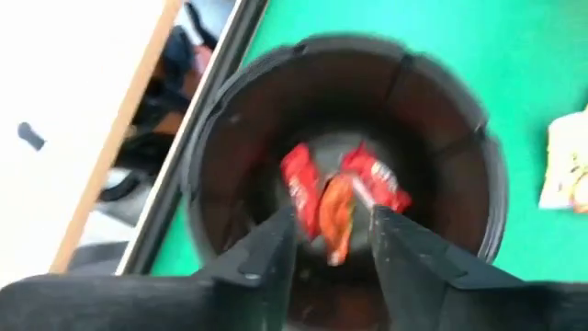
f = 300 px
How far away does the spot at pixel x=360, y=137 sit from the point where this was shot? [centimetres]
28.3 centimetres
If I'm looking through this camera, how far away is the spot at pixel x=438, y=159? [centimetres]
21.3 centimetres
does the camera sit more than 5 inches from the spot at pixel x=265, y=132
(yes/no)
yes
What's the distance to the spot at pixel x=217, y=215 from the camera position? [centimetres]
20.4 centimetres
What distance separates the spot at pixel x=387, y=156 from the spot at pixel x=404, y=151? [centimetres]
2.1 centimetres
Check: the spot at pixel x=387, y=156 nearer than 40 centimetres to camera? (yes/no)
yes
